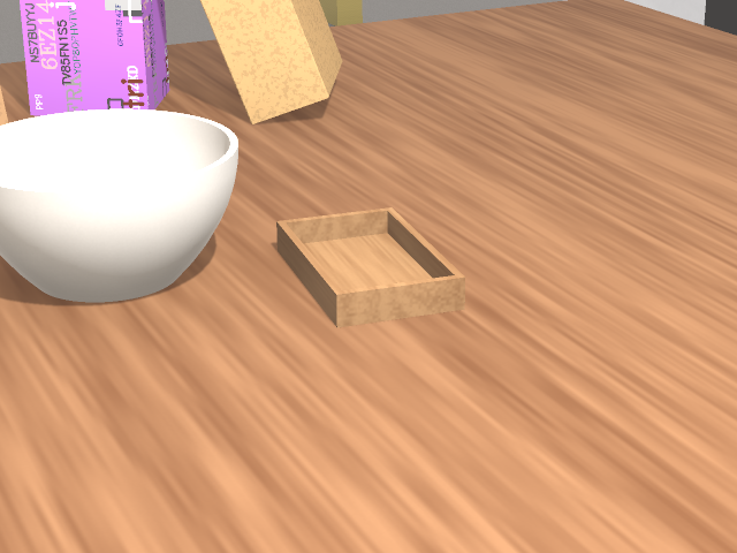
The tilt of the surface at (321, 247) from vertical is 89°.
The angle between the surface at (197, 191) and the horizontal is 84°.
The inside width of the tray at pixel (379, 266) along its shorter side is 0.04 metres.
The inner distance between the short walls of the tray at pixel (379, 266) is 0.06 metres.
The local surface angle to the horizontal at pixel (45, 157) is 73°.
